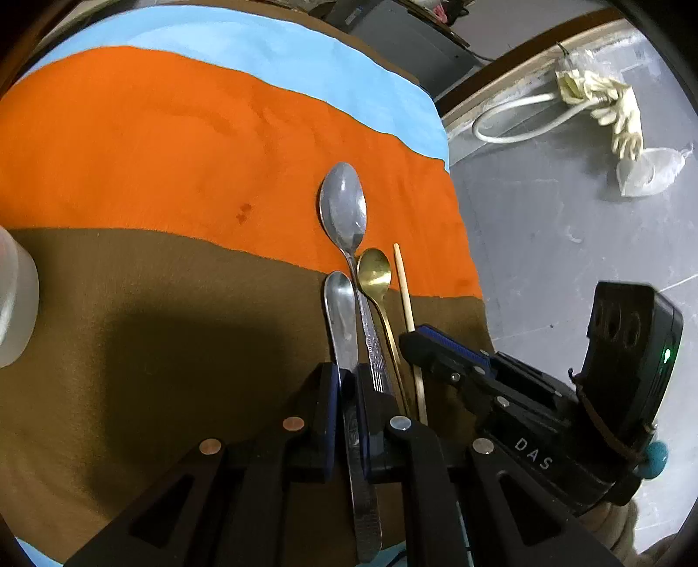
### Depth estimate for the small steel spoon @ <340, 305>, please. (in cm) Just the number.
13.3

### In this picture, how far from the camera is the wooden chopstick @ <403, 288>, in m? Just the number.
0.168

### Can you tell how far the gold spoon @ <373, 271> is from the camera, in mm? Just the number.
148

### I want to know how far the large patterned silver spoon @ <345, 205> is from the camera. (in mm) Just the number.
146

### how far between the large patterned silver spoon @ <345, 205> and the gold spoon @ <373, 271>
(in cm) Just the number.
4.1

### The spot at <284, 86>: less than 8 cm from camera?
no

